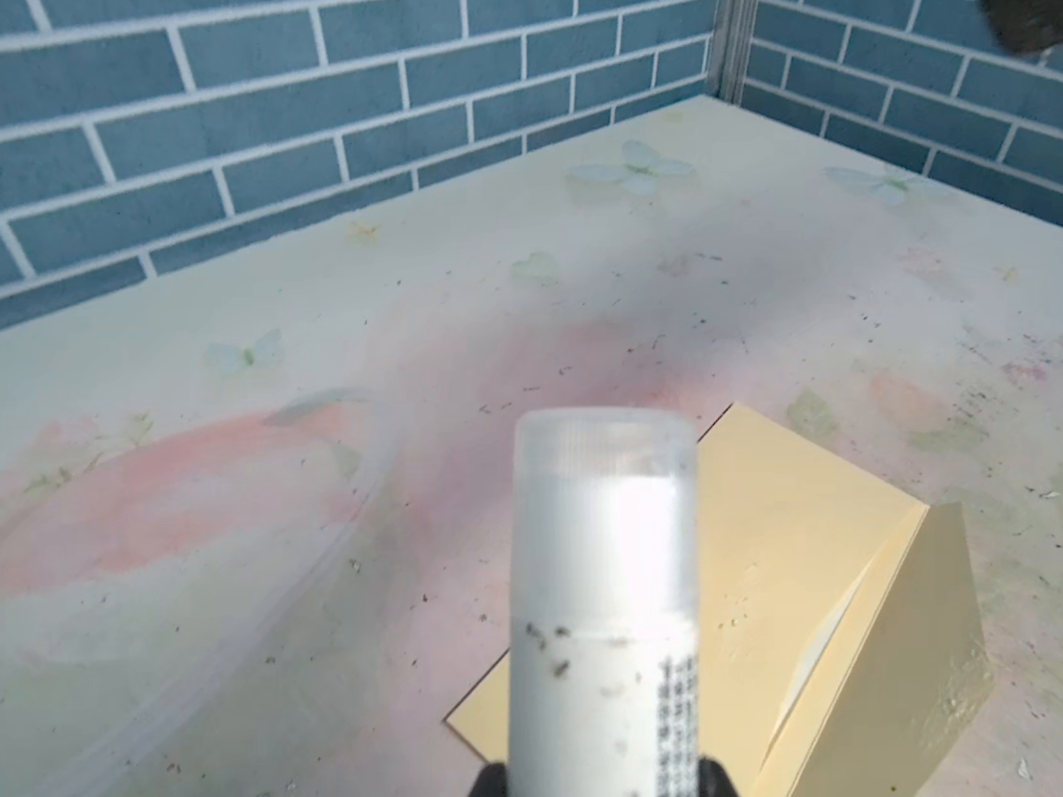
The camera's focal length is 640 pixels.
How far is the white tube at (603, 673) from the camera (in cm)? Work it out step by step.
Physical size ≈ 2.3 cm
Edge pixels: (510, 673), (696, 674)
Size in the image = √((696 - 510)² + (674 - 673)²) = 186 px
Distance from the camera = focal length · physical size / size in the image = 640 · 2.3 / 186 = 7.9 cm
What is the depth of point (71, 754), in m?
0.228
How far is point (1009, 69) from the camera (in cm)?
59.6
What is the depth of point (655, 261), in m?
0.481
